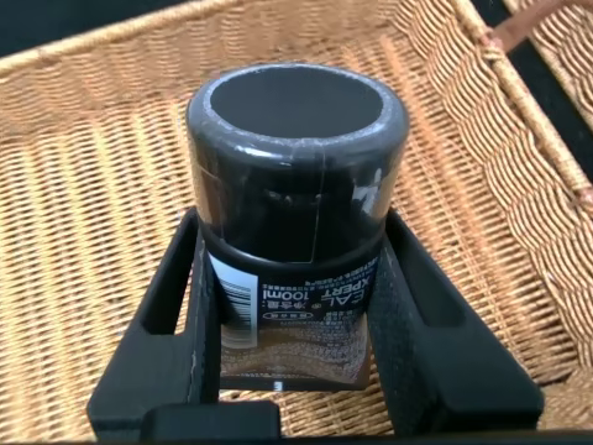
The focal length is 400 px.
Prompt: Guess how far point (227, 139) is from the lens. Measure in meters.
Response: That's 0.077 meters.

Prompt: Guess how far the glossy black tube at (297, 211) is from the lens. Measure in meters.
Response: That's 0.082 meters.

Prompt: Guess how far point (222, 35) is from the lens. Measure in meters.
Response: That's 0.283 meters.

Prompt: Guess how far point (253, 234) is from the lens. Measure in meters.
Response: That's 0.087 meters.

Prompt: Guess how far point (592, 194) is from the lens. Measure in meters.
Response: That's 0.224 meters.

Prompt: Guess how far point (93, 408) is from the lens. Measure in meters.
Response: That's 0.064 meters.

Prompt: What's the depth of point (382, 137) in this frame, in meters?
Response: Maybe 0.083 meters.

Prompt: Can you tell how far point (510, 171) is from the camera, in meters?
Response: 0.264 meters, roughly.

